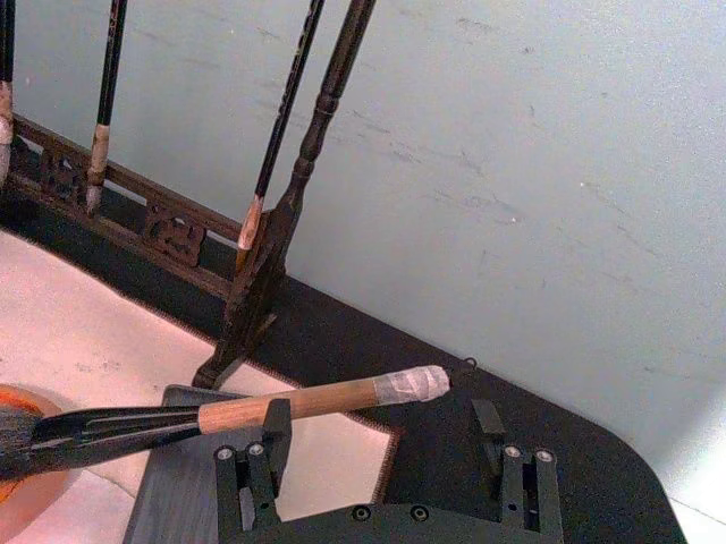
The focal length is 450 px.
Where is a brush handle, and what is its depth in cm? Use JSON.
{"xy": [422, 384], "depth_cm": 20.2}
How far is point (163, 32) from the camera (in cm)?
44.3
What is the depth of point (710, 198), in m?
0.365
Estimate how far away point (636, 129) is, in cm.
36.2
